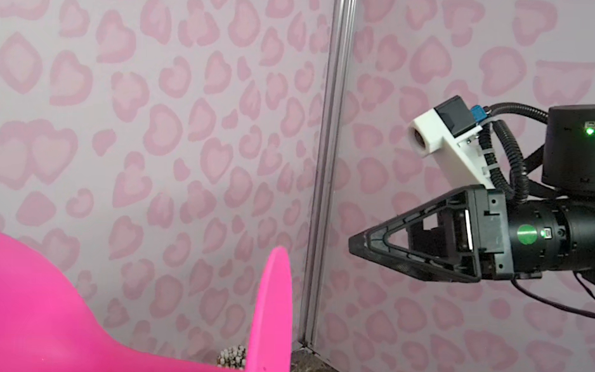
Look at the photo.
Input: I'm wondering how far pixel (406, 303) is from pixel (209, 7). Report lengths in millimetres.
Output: Measured in 3D, the distance from pixel (209, 7) to pixel (406, 303) is 657 millimetres.
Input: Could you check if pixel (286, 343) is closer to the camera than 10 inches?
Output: yes
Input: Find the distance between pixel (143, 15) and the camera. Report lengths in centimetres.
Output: Pixel (143, 15) sits 57 centimetres from the camera.
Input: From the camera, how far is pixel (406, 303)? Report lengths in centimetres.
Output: In this image, the depth of pixel (406, 303) is roughly 92 centimetres.
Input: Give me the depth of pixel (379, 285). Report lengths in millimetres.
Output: Pixel (379, 285) sits 947 millimetres from the camera.
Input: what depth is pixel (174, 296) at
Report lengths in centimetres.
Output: The depth of pixel (174, 296) is 71 centimetres.
